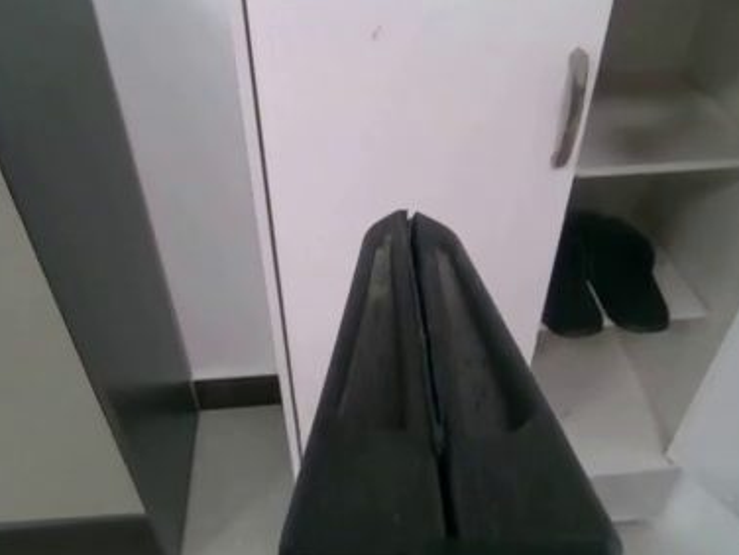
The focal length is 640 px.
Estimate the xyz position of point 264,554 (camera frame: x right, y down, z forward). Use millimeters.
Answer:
(-145, 380, 882)

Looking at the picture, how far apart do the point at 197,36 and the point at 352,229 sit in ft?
1.050

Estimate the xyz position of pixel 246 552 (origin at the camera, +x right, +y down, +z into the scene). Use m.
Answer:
(-0.170, 0.380, 0.888)

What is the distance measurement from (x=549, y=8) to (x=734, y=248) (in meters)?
0.402

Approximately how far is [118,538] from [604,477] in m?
0.645

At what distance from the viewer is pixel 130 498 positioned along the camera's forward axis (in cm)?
75.2

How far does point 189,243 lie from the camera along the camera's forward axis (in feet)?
2.798

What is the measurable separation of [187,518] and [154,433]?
19.3cm

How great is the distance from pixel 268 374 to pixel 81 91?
0.551 metres

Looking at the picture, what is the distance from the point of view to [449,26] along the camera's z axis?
1.391ft

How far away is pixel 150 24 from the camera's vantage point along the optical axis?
0.666 m

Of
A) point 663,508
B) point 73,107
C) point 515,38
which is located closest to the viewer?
point 515,38

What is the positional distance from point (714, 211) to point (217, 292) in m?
0.643

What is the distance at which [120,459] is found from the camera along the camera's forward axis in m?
0.704

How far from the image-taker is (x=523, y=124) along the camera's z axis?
47.6 cm

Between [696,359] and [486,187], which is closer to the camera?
[486,187]

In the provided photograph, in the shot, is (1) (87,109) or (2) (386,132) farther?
(1) (87,109)

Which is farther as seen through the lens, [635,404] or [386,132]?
[635,404]

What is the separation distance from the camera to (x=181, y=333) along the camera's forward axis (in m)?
0.959

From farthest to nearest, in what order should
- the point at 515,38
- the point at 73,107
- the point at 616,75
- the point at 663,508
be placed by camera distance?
the point at 663,508 → the point at 616,75 → the point at 73,107 → the point at 515,38

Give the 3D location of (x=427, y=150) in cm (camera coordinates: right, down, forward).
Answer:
(4.4, -9.6, 48.2)

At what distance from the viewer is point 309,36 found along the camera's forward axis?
0.420 m

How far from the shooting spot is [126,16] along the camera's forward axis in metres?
0.657
